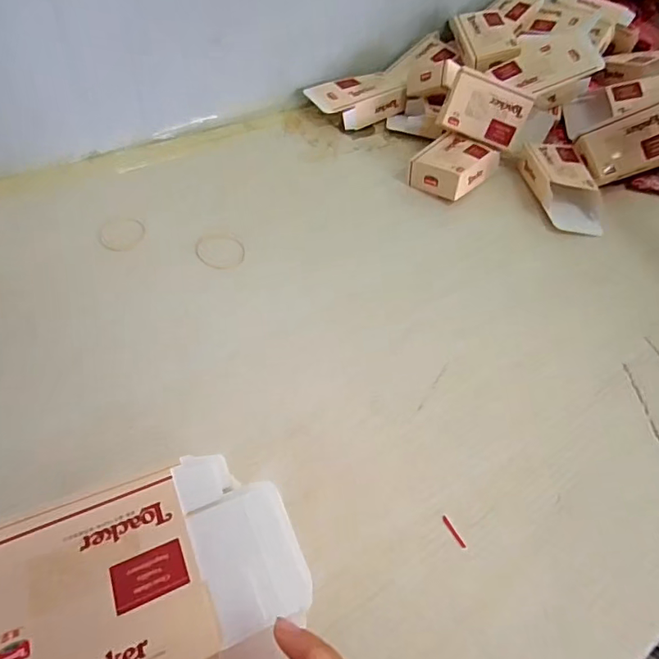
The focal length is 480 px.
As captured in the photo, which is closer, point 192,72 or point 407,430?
point 407,430

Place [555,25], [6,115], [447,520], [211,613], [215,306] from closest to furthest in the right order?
[211,613] < [447,520] < [215,306] < [6,115] < [555,25]

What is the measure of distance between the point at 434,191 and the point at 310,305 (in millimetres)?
249

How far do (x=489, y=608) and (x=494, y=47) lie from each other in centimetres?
69.0

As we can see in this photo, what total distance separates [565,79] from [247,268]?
49.9 centimetres

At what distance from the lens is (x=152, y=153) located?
1.936ft

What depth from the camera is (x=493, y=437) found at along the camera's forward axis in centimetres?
39.3

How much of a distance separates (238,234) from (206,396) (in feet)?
0.648

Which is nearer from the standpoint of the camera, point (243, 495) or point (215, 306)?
point (243, 495)

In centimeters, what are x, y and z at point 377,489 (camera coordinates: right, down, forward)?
(3.6, 11.9, 35.5)

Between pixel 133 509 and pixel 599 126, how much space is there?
0.676m

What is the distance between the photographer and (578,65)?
636 mm

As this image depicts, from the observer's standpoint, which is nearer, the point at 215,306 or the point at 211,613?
the point at 211,613

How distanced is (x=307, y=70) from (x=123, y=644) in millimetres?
680

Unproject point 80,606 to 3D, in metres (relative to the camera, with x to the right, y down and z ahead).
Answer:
(-0.123, 0.137, 0.235)

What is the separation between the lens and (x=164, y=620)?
0.233m

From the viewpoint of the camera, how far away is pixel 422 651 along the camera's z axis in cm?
29.5

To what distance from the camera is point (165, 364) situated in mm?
406

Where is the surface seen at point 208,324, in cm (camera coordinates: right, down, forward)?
(-11.1, -0.5, 43.7)

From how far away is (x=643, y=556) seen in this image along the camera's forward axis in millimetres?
342

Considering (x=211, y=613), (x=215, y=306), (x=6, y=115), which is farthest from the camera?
(x=6, y=115)

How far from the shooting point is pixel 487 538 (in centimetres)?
34.0

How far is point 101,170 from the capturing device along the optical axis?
0.561 m
